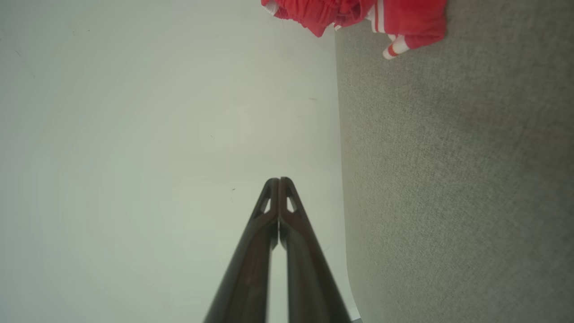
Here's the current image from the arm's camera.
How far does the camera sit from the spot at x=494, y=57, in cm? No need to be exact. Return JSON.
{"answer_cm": 10}
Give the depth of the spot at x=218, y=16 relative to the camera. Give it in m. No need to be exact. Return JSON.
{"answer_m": 0.35}
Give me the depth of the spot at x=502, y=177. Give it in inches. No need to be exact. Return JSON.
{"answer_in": 4}
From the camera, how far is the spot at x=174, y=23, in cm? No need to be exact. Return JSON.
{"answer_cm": 34}
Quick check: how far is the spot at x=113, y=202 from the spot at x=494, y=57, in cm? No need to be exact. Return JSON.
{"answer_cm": 65}
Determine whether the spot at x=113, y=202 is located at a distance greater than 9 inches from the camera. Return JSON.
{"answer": true}
